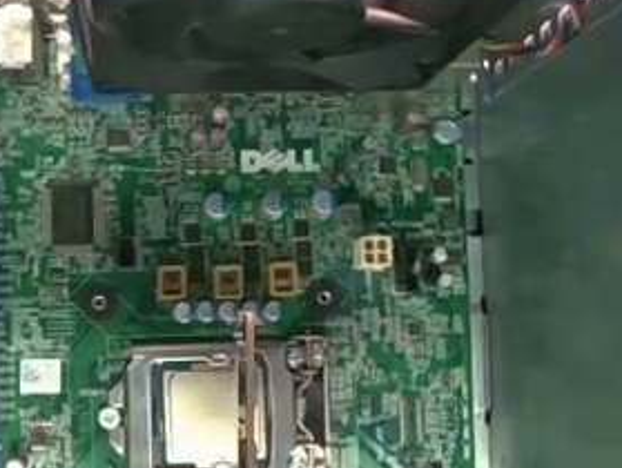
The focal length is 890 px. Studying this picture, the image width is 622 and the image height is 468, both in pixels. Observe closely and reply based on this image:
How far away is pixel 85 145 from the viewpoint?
0.956 feet

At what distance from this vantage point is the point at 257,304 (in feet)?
0.96

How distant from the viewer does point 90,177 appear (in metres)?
0.29

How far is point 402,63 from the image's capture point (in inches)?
9.47

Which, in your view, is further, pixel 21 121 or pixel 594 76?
pixel 21 121

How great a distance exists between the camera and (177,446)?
0.28m

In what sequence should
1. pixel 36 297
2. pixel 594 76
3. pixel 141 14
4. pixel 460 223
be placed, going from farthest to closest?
pixel 460 223
pixel 36 297
pixel 594 76
pixel 141 14

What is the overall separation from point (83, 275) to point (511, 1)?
0.524ft

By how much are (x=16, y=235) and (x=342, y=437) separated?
12.8cm

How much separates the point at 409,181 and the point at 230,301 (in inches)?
2.93

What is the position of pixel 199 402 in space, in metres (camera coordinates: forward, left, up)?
(0.282, 0.036, -0.055)

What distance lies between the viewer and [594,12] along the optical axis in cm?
24.1

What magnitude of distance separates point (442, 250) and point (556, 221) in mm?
47

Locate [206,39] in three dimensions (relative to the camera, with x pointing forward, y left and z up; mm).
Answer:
(218, 26, 47)

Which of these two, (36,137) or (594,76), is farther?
(36,137)

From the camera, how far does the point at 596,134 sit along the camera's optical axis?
24.2 centimetres

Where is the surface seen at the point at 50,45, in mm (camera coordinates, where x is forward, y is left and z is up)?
(288, 86, 62)

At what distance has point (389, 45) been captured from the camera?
0.762 ft

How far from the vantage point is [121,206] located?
0.29 metres

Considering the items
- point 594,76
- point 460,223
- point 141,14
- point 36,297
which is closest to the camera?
point 141,14

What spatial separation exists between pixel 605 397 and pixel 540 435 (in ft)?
0.14

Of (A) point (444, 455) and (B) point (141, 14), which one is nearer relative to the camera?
(B) point (141, 14)

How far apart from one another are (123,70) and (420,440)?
158 millimetres
